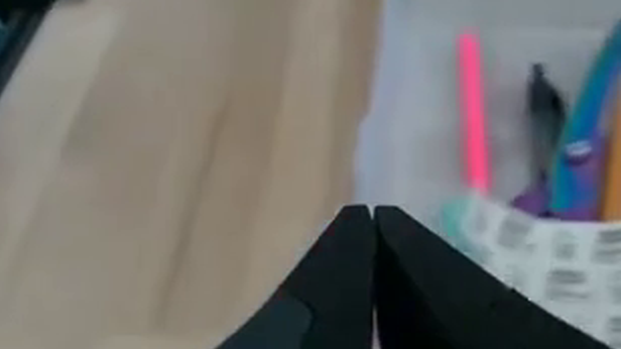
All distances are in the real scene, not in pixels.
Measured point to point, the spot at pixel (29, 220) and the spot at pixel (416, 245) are 9 in apart.
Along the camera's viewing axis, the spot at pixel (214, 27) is 13 in out.
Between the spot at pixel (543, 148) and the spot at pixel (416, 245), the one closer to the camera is the spot at pixel (416, 245).
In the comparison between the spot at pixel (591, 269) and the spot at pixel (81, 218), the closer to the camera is the spot at pixel (591, 269).
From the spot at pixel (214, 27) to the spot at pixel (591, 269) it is 8 in.
